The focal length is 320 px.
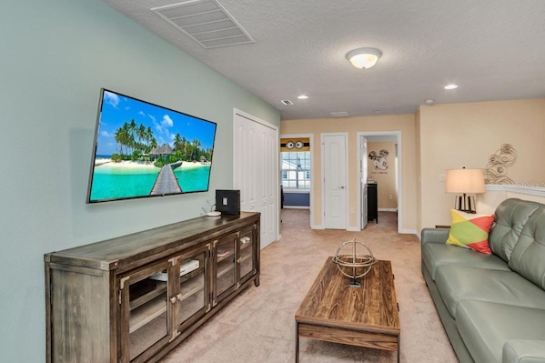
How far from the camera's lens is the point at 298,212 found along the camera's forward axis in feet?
31.6

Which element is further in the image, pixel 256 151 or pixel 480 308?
pixel 256 151

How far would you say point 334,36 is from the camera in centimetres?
272

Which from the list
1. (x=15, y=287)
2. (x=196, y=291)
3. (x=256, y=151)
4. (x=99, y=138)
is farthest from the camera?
(x=256, y=151)

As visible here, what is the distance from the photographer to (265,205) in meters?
5.11

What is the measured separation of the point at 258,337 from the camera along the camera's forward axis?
7.81 ft

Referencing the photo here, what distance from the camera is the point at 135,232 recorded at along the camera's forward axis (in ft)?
7.88

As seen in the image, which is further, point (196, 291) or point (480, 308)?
point (196, 291)

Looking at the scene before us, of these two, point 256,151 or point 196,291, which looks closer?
point 196,291

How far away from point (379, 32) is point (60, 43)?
2.30 meters

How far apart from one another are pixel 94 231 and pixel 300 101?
382cm

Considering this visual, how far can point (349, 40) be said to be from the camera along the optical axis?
2799 millimetres

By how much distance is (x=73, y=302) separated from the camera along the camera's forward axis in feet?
5.51

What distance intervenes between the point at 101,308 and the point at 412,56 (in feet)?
10.9

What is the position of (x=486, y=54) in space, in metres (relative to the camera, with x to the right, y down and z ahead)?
(2.05, -1.22, 3.12)

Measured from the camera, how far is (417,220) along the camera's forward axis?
6170mm

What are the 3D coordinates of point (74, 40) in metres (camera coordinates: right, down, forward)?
(-1.21, -0.86, 1.95)

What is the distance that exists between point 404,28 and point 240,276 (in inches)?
101

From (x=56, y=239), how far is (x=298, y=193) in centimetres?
902

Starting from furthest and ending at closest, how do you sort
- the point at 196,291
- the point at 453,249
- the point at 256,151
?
1. the point at 256,151
2. the point at 453,249
3. the point at 196,291

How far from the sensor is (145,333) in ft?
6.19

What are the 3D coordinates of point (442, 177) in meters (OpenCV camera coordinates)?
(2.87, -0.06, 5.45)

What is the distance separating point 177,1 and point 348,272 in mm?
2368
